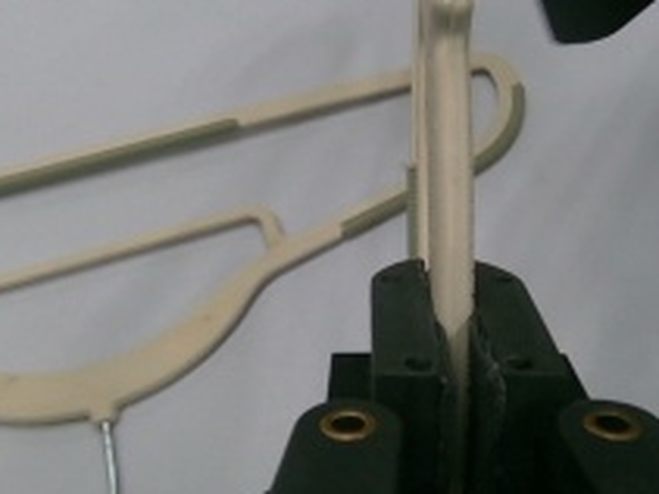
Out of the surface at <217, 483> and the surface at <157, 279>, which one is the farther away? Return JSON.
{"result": "surface at <157, 279>"}

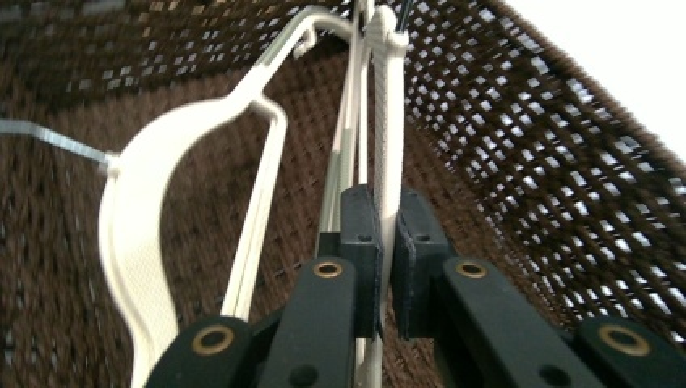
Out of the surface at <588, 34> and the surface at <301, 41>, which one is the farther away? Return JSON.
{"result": "surface at <588, 34>"}

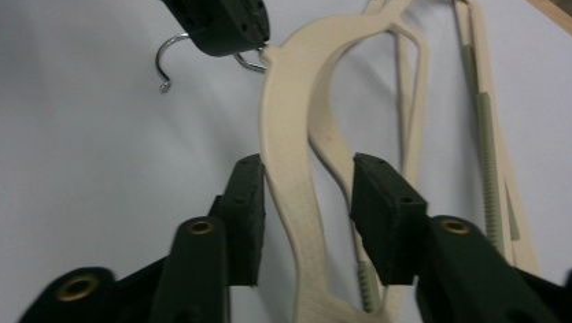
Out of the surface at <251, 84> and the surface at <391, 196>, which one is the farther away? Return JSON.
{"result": "surface at <251, 84>"}

